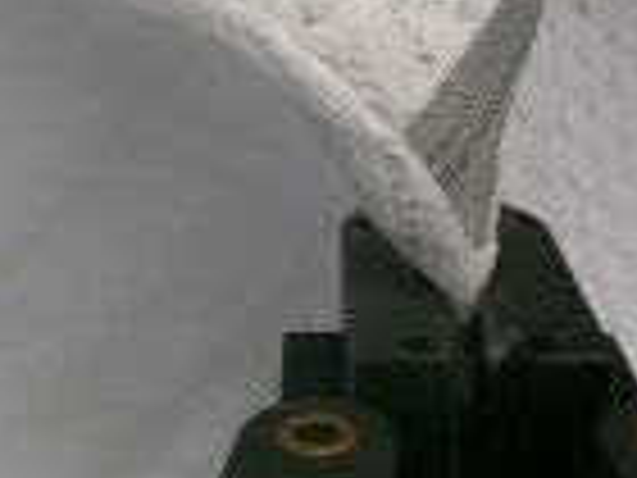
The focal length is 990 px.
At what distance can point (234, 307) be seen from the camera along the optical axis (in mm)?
127

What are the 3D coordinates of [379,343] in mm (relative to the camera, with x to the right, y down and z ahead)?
(5, 9, 81)

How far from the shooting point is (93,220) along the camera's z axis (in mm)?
124

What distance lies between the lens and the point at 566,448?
7.8cm

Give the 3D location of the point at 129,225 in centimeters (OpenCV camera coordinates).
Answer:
(-2.4, -0.2, 12.6)

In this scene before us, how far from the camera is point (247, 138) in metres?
0.13

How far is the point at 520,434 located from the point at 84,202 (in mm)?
68

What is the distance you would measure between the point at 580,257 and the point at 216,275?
0.190 feet

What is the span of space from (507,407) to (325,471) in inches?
0.67

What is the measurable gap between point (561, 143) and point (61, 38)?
0.253ft

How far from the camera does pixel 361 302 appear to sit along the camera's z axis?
88 mm

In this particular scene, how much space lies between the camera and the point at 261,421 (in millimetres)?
76

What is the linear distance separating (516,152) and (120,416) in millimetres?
72

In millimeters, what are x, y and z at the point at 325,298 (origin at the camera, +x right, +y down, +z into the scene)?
(1, 8, 132)

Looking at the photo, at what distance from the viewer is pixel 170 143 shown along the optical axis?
0.13 meters

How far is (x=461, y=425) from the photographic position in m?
0.08

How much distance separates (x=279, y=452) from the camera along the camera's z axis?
0.07 metres
